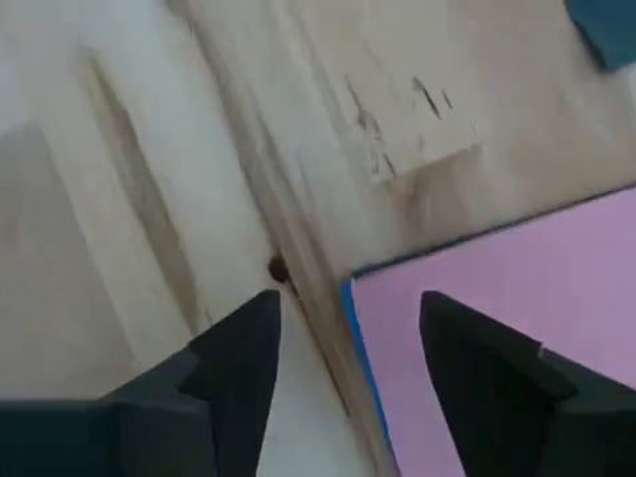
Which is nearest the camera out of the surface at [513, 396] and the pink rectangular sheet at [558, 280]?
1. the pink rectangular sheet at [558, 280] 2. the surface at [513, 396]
2
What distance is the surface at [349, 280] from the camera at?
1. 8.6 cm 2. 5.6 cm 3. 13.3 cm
3
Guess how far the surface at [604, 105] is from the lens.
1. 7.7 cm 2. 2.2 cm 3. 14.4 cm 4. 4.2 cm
3
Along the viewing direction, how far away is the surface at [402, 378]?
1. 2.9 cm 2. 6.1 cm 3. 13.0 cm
3
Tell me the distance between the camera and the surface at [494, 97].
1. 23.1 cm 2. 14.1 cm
2
